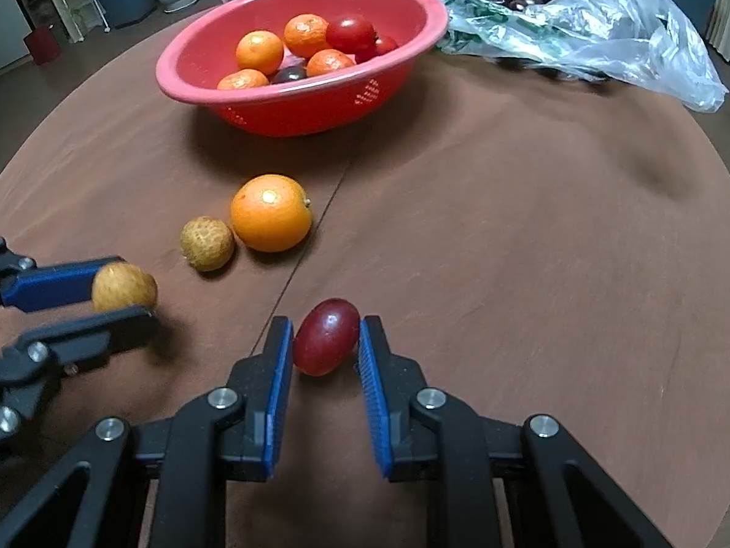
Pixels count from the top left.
<question>In the picture, does the path from the red plastic basket at x=371, y=94 to the dark red plum go down or up?</question>
<answer>down</answer>
<question>Is the red plastic basket at x=371, y=94 supposed to come closer to the camera or go farther from the camera to get to the dark red plum?</question>
<answer>closer</answer>
<question>Is a gripper opening of 3.3 cm too small to fit around the dark red plum? Yes or no?</question>
<answer>no</answer>
